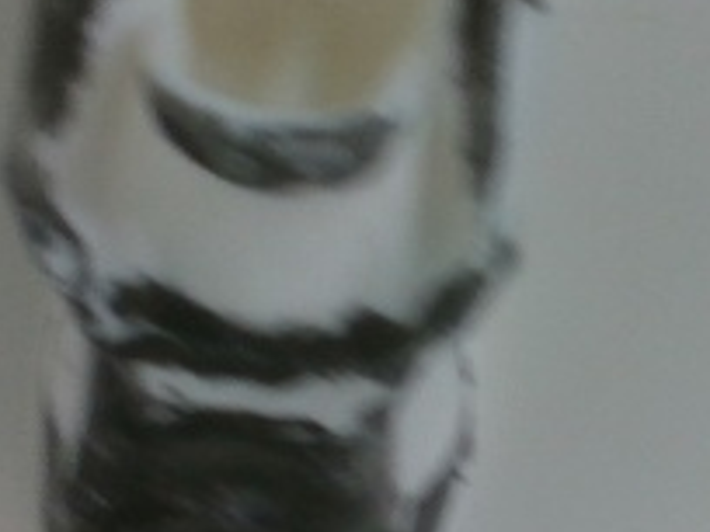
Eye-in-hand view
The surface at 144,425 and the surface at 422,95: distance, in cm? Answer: approx 4.9 centimetres
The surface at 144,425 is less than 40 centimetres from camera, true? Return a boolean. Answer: True
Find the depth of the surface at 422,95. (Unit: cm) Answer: I'd estimate 14.4 centimetres.
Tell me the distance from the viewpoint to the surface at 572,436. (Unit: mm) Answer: I'd estimate 230 millimetres.
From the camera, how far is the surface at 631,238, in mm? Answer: Looks like 216 millimetres.
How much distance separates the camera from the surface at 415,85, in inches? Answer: About 5.7 inches.
